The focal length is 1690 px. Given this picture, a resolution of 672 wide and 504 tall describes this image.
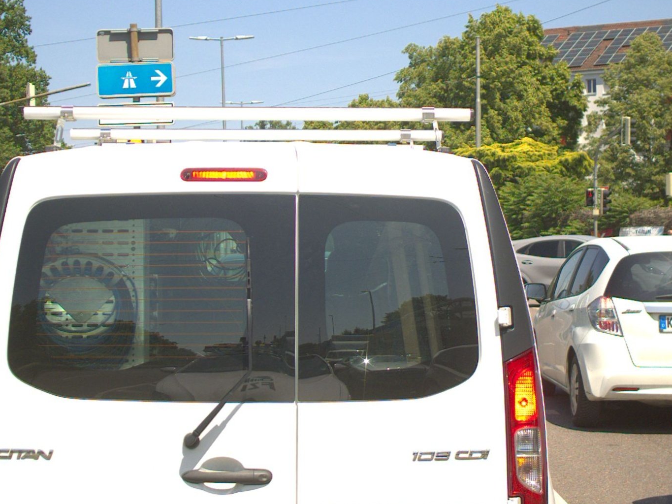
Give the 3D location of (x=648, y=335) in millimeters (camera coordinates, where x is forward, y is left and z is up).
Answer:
(12794, -2361, -632)

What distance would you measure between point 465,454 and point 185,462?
737 mm

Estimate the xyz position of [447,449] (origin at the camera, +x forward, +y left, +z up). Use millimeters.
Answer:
(4415, -292, -514)

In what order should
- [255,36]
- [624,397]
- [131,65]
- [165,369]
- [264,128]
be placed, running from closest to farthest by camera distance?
[264,128]
[165,369]
[624,397]
[131,65]
[255,36]

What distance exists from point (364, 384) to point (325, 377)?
107 millimetres

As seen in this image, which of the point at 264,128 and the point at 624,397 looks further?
the point at 624,397

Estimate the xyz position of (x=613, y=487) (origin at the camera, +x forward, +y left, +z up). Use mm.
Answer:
(10413, -1711, -1438)

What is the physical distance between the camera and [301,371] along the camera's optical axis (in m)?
4.36

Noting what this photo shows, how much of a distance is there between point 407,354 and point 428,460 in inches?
16.2

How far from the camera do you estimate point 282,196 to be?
14.6ft

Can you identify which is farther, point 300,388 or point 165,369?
point 165,369

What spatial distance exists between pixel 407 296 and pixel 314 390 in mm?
557

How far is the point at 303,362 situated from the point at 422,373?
485mm

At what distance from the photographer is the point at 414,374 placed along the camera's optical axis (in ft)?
16.5

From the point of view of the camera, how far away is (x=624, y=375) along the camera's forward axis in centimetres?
1281

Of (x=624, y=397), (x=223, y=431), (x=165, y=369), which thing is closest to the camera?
(x=223, y=431)

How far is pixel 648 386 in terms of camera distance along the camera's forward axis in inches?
503

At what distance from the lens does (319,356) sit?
4.42 meters

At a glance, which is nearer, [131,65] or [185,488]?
[185,488]

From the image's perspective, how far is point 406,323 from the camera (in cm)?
491

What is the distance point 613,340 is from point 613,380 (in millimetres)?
303

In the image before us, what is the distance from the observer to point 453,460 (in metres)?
4.45

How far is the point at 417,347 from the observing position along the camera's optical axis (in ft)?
15.4
